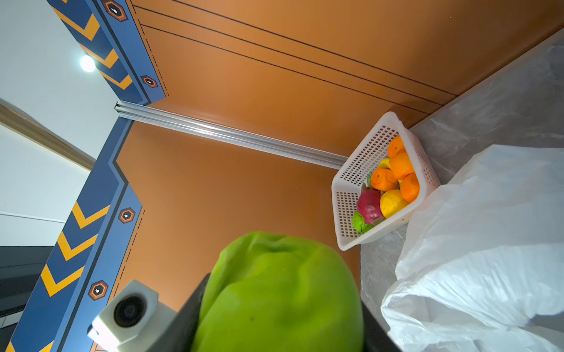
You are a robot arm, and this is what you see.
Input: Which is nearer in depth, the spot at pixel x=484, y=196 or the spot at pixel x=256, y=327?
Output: spot at pixel x=256, y=327
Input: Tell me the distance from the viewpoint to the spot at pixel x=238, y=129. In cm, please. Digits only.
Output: 76.6
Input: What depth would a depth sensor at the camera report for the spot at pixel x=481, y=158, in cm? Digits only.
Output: 24.9
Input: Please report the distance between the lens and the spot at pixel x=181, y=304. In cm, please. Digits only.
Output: 58.8
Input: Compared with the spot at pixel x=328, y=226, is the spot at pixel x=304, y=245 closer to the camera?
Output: Yes
